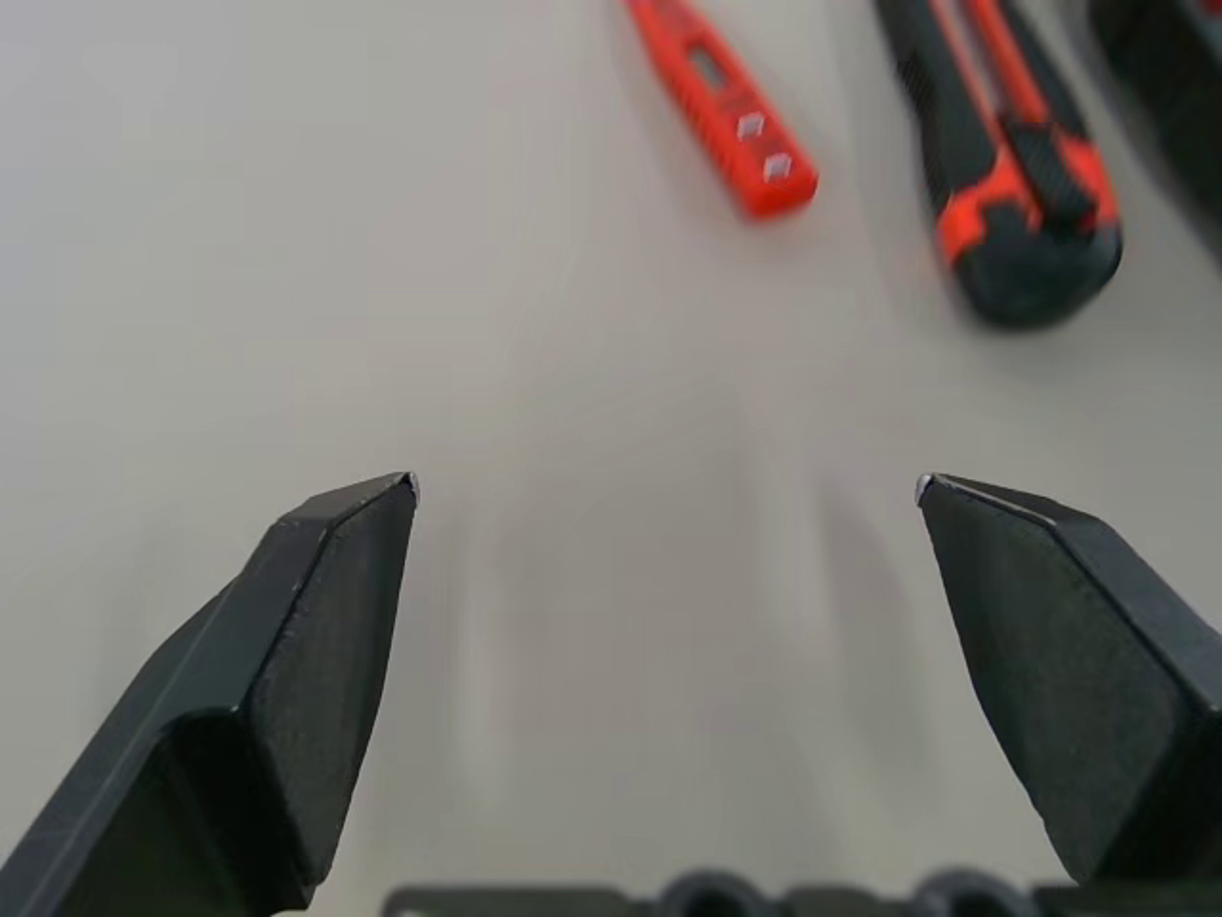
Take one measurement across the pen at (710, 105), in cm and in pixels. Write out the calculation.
True span: about 1.8 cm
Edge pixels: (685, 122), (753, 79)
Span in pixels = sqrt((753 - 685)^2 + (122 - 79)^2) = 80 px
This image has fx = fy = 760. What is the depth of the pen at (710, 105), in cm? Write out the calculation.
Distance from the camera = focal length * true span / span in pixels = 760 * 1.8 / 80 = 17.1 cm
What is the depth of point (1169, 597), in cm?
6.5
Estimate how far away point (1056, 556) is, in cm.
7.3
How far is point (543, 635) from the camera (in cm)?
14.3
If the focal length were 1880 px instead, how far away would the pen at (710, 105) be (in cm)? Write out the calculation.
Distance from the camera = focal length * true span / span in pixels = 1880 * 1.8 / 80 = 42.3 cm
